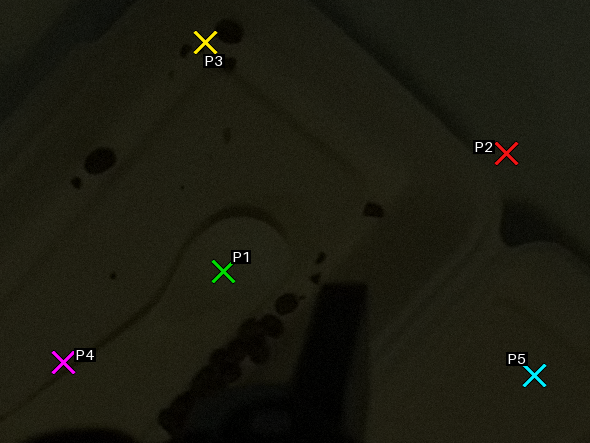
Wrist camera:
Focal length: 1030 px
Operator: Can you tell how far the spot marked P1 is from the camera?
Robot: The picture puts the spot marked P1 at a depth of 418 mm.
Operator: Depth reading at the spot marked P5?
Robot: Relative to the camera, the spot marked P5 sits at a depth of 468 mm.
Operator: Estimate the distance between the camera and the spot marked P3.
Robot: The z-distance from the camera to the spot marked P3 is 384 mm.
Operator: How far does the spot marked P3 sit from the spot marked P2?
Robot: A straight line from the spot marked P2 to the spot marked P3 would be 133 mm long.
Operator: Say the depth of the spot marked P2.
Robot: The scene depth at the spot marked P2 is 425 mm.
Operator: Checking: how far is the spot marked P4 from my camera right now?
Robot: Seen from the camera, the spot marked P4 lies at a depth of 431 mm.
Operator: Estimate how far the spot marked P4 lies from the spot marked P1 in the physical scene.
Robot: The spot marked P4 lies at a distance from the spot marked P1 of about 75 mm.
